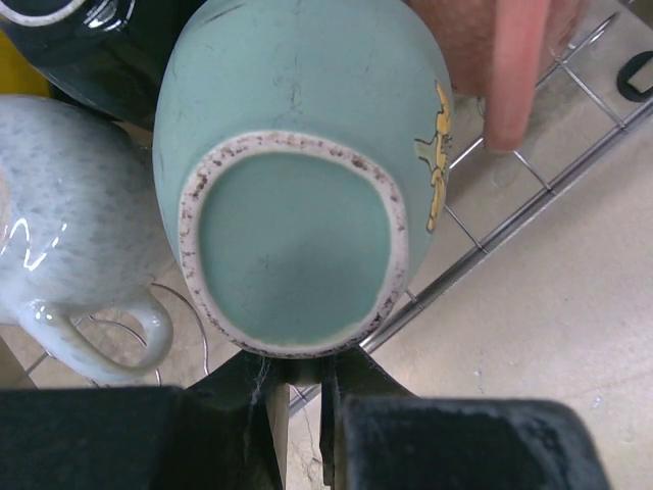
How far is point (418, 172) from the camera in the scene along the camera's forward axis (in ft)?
0.240

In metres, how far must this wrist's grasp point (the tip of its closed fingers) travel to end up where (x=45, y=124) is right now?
0.124

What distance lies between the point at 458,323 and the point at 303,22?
0.631ft

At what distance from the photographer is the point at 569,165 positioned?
21.1 centimetres

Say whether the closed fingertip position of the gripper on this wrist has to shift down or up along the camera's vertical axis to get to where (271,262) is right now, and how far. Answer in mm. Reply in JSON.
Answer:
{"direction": "up", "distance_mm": 22}

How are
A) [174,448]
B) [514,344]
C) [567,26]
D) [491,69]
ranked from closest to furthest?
[174,448], [491,69], [567,26], [514,344]

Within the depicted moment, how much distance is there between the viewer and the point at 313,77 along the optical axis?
0.067 metres

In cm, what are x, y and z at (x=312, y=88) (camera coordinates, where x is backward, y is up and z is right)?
(-6.7, 2.7, -0.3)

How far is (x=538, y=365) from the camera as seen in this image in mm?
216

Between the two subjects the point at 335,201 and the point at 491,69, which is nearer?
the point at 335,201

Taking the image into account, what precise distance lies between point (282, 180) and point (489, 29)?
0.091 metres

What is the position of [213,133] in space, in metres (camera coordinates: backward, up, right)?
(-0.067, 0.020, -0.020)

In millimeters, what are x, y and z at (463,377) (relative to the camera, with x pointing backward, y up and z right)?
(-226, -74, 76)

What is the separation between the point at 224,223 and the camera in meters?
0.070

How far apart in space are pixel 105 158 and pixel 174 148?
0.339ft

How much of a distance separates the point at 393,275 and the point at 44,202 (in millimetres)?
135

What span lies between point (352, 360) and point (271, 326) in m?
0.024

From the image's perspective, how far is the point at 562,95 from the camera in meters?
0.211

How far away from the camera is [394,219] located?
0.068m

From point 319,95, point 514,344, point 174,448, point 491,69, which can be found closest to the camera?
point 174,448

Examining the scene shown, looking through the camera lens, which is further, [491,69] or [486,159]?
[486,159]

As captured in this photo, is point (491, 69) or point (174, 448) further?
point (491, 69)

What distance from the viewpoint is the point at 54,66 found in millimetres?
115

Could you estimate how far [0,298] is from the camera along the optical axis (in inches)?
5.65

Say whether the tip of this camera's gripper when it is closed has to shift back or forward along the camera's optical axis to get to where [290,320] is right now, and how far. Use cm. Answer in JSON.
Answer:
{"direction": "back", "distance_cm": 7.1}

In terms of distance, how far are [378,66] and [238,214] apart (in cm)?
3.7

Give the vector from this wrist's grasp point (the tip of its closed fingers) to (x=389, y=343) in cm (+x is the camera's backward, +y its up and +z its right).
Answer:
(-8.8, -3.2, 4.2)
